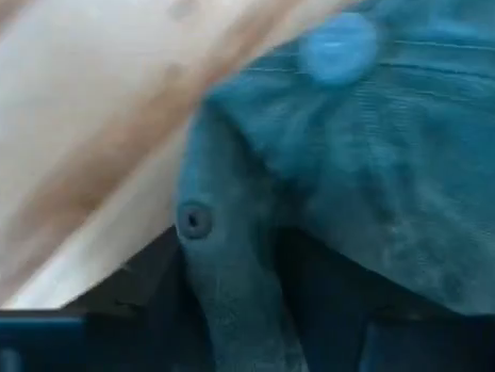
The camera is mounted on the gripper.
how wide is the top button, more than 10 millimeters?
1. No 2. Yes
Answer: 2.
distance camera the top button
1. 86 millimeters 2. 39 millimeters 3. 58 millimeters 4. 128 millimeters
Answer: 1.
